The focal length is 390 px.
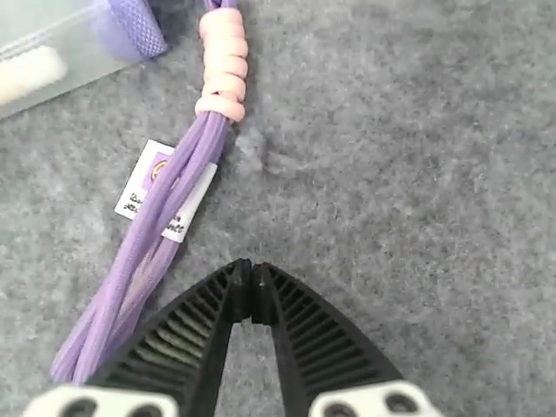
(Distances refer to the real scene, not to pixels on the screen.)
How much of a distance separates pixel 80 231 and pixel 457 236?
0.13 m

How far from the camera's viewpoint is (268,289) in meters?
0.12

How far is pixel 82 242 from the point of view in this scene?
136mm

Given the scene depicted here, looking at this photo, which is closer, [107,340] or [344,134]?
[107,340]

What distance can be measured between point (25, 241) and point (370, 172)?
12.2 centimetres

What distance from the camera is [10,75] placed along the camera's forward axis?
5.18 inches

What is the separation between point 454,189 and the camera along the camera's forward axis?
13.8cm

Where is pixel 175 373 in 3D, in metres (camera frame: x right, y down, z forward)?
(-0.023, 0.035, 0.083)

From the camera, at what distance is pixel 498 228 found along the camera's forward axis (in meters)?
0.14

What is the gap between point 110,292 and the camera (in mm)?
120

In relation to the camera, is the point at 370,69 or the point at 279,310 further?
the point at 370,69

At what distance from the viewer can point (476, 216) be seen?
0.449 ft

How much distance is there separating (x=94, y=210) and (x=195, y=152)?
0.04m

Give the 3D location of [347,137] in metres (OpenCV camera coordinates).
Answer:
(0.022, -0.026, 0.140)

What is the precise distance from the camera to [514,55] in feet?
0.47

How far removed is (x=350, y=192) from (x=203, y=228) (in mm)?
53

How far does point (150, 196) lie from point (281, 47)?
7.1 cm

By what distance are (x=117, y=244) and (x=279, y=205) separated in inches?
2.26

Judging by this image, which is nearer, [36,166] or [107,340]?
[107,340]

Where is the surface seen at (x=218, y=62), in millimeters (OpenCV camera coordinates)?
(-24, -52, 139)

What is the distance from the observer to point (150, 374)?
0.267 feet
